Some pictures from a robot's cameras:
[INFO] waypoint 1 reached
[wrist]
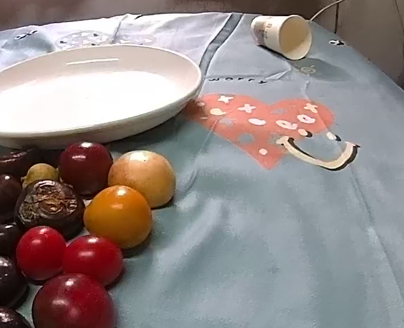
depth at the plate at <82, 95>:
38 cm
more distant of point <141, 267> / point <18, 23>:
point <18, 23>
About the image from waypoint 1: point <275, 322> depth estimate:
17 cm
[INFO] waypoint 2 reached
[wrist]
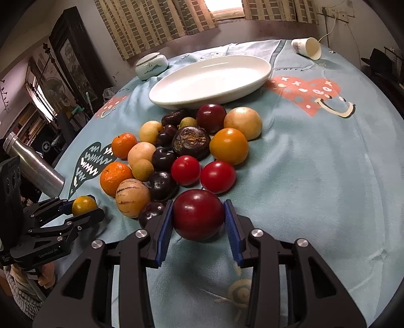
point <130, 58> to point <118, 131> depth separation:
79 cm
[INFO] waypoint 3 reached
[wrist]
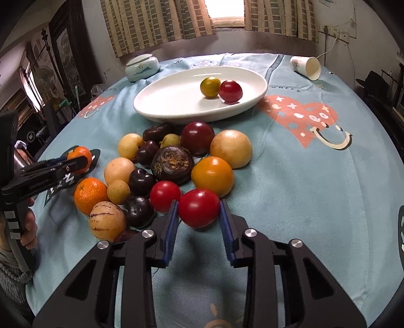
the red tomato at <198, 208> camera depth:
11 cm
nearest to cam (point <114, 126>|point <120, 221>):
point <120, 221>
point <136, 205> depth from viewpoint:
13 cm
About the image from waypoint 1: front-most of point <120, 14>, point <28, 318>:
point <28, 318>
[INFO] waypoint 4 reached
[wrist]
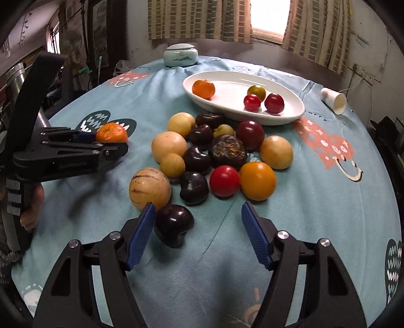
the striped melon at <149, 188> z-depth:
12 cm
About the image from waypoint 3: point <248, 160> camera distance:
16 cm
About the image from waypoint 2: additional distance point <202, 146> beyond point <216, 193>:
3 cm
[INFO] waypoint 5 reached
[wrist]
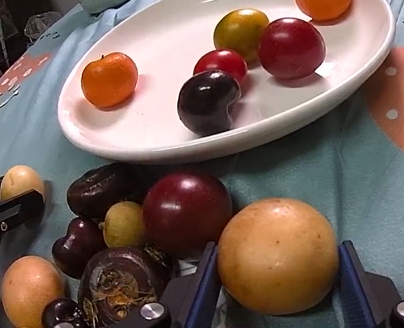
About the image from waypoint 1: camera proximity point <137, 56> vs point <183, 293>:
point <183, 293>
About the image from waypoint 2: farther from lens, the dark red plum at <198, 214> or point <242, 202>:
point <242, 202>
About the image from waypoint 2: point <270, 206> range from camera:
12 cm
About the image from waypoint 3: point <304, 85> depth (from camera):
28 cm
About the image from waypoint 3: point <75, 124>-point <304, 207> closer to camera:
point <304, 207>
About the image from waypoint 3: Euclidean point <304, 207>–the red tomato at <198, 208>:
10 cm
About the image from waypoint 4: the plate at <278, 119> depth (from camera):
20 cm
